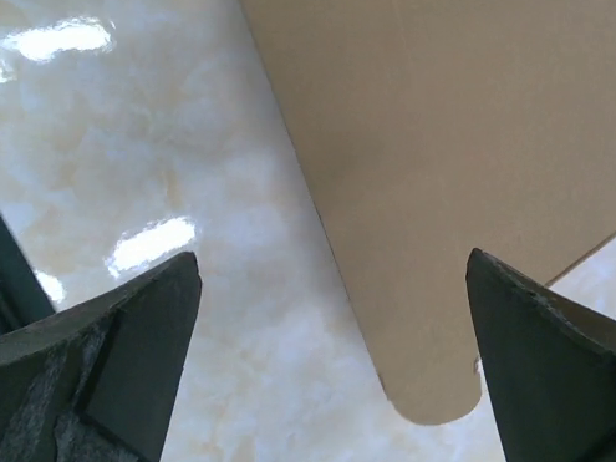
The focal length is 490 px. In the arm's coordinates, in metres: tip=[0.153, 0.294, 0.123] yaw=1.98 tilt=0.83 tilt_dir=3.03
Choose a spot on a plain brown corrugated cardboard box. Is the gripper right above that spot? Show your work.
Plain brown corrugated cardboard box: at (461, 44)
Where the gripper would land: (232, 200)
Error right in the picture ~ 0.086 m
Error up in the picture ~ 0.074 m
Picture right, in the arm's axes = (cos(yaw), sin(yaw)) = (cos(1.98), sin(1.98)) = (-0.398, 0.917)
Picture up, in the arm's axes = (-sin(yaw), cos(yaw)) = (-0.917, -0.398)
Move = error right * picture right + error up * picture up = 0.086 * (-0.398, 0.917) + 0.074 * (-0.917, -0.398) = (-0.102, 0.049) m
Target = tip + move = (0.153, 0.294) + (-0.102, 0.049) = (0.051, 0.343) m
Distance to move = sqrt((-0.102)**2 + 0.049**2) = 0.113 m
Lined up (within 0.02 m)? 0.113 >= 0.02, so no
